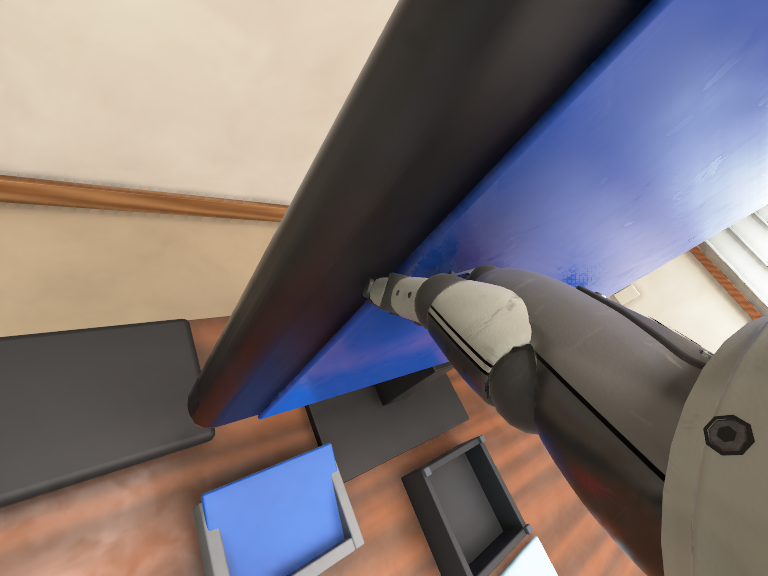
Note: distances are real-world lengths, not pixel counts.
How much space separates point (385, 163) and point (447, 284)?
3.9 centimetres

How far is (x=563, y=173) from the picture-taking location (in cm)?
13.4

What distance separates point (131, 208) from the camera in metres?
1.302

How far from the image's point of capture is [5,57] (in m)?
0.847

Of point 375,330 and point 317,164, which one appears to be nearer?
point 317,164

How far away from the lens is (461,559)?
16.13 inches

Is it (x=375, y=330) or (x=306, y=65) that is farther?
(x=306, y=65)

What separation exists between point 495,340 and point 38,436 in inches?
15.14

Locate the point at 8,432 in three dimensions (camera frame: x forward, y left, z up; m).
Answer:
(0.285, 0.292, -0.113)

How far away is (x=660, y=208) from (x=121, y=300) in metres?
1.329

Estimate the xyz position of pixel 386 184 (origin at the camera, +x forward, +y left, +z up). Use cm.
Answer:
(10.9, -0.1, 3.1)

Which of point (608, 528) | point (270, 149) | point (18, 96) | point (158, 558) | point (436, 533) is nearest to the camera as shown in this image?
point (608, 528)

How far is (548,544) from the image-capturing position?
54.6 centimetres

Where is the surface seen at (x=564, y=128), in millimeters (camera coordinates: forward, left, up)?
(109, -54, 47)

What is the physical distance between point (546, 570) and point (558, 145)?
24.08 inches

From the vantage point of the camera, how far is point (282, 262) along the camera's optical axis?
0.141m

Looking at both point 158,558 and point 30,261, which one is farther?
point 30,261

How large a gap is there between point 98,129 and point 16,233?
389 millimetres

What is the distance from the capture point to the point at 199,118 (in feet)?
3.793

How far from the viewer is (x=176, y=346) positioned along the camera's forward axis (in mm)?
390

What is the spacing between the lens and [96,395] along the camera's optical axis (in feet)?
1.077

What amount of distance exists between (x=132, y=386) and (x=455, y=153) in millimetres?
377

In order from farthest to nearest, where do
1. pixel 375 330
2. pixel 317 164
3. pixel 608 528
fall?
pixel 375 330
pixel 317 164
pixel 608 528
